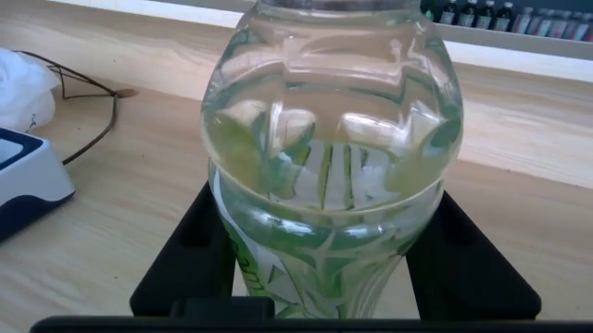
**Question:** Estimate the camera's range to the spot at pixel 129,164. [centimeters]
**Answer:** roughly 38.8 centimeters

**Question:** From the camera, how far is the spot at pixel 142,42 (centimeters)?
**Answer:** roughly 55.3 centimeters

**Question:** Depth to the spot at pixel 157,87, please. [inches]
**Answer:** roughly 23.3 inches

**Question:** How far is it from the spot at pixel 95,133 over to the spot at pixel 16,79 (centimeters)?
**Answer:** roughly 13.8 centimeters

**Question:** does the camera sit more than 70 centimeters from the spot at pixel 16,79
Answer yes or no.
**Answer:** no

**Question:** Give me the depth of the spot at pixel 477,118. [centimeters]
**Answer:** roughly 40.4 centimeters

